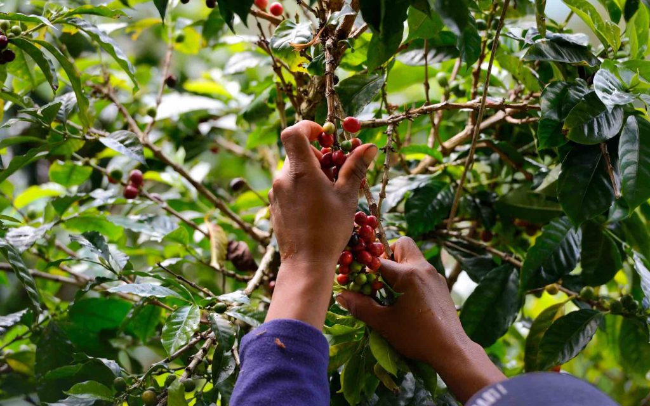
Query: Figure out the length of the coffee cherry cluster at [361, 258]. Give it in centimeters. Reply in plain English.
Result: Best guess, 8.3 centimetres.
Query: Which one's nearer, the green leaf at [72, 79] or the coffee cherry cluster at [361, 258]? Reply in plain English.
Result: The coffee cherry cluster sits closer.
